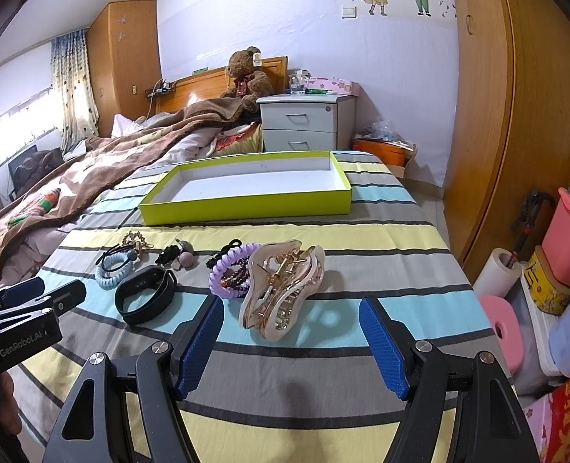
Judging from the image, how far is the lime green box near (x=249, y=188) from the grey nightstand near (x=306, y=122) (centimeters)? ~80.9 centimeters
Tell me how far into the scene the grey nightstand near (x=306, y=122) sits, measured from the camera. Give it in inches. ~39.9 inches
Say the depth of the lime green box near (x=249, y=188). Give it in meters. ~0.353 meters
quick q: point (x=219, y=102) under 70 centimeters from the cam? no
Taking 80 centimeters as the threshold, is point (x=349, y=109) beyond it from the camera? yes
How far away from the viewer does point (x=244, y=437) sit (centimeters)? ~9.8 centimeters
